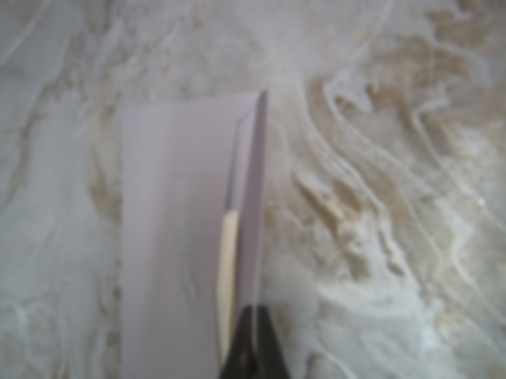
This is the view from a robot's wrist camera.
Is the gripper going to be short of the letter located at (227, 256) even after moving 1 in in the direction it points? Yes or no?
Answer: yes
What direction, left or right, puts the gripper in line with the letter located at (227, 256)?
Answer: left
